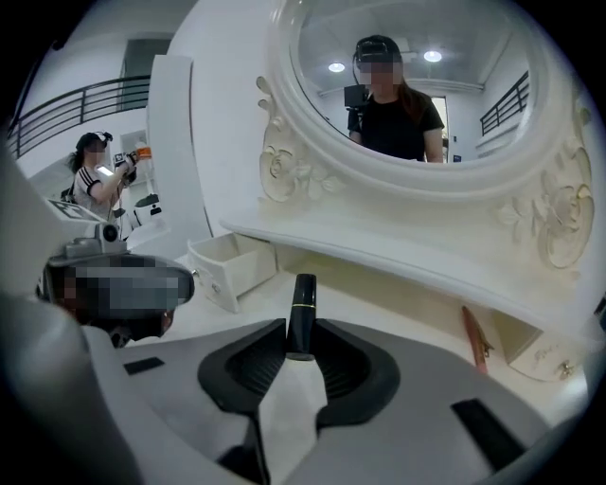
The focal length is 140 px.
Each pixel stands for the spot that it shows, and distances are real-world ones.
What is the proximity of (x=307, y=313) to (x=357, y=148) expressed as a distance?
0.216 meters

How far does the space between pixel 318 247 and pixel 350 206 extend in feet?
0.371

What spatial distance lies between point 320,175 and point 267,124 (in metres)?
0.190

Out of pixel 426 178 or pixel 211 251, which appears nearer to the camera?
pixel 426 178

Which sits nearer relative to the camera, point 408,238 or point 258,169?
point 408,238

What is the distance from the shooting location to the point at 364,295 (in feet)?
0.646

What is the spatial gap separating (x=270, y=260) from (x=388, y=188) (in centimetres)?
21.3

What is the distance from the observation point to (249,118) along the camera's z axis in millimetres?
299

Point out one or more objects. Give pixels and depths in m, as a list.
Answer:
- tube [302,312]: 0.106 m

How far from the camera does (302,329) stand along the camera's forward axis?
0.325ft

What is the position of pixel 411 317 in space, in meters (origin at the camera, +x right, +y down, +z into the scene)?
(0.140, 0.094, 0.148)

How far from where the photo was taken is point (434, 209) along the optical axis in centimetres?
15.2

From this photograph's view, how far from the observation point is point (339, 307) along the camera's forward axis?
184 millimetres

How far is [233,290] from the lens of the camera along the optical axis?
183 millimetres

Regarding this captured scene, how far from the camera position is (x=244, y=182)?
0.413 metres

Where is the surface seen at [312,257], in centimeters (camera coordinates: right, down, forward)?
(2.0, 2.5, 29.5)

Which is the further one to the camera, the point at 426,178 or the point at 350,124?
the point at 350,124

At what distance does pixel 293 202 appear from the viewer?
29.7 centimetres
